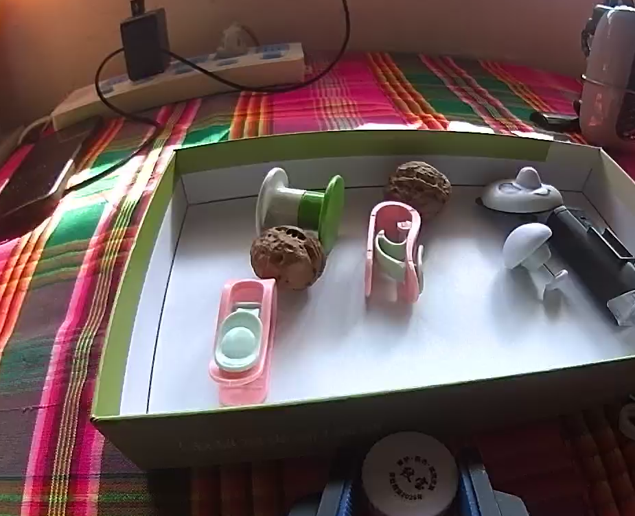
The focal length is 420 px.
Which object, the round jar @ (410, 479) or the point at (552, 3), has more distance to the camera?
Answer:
The point at (552, 3) is more distant.
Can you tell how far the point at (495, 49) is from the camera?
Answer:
Approximately 47.0 centimetres.
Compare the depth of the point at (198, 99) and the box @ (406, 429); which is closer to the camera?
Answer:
The box @ (406, 429), by the look of it.
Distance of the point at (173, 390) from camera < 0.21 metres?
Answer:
Yep.
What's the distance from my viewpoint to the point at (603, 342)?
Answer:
It's about 14.6 centimetres away.
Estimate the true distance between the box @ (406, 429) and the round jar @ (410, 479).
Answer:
They're about 1.7 centimetres apart.
